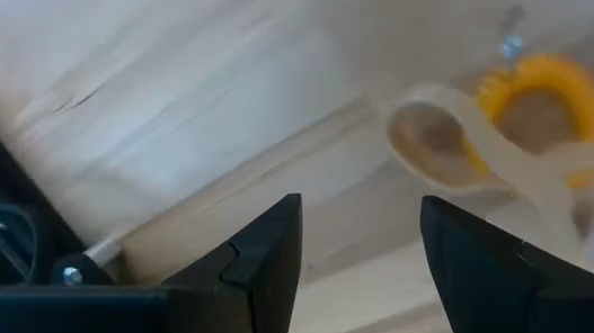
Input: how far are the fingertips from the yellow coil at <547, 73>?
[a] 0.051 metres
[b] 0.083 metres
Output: b
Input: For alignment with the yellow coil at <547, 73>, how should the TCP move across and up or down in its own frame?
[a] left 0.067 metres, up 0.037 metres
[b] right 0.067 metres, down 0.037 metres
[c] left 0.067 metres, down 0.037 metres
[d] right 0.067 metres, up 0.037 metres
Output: d
